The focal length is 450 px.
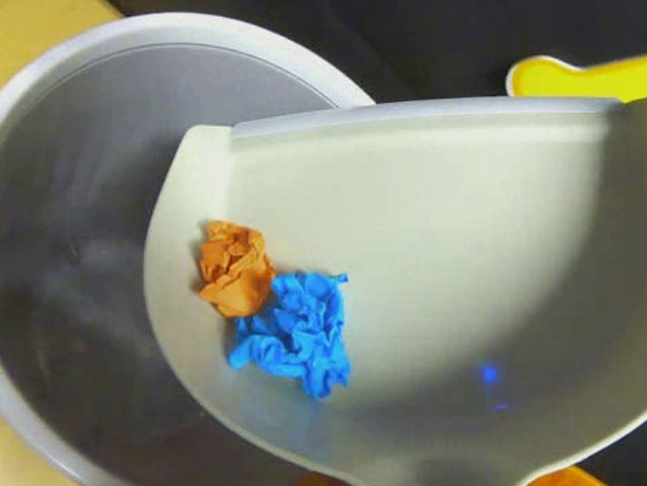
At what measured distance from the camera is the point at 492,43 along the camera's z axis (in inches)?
10.71

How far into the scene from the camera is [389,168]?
6.59 inches

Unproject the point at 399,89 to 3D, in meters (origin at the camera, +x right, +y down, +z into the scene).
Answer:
(0.057, -0.145, 0.343)

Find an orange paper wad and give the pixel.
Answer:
(233, 269)

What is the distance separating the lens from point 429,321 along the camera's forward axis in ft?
0.486

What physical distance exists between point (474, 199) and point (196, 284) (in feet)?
0.359

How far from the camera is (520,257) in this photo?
145 millimetres

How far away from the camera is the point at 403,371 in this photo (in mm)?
145

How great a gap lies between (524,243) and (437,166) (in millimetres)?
47

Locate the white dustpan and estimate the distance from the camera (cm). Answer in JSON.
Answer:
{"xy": [496, 295], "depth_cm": 14.4}

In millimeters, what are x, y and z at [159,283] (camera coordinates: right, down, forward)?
(-56, 15, 140)

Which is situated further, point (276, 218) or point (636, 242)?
point (276, 218)

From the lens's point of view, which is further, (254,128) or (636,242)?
(254,128)

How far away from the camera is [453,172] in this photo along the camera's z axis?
0.160 meters

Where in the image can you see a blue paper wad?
(299, 335)

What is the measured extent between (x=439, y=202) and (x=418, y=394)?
80 millimetres

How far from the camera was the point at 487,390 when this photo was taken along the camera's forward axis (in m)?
0.132

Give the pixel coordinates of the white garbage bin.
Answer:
(71, 199)

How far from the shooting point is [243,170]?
18.6 centimetres

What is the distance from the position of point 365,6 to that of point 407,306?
26.9cm
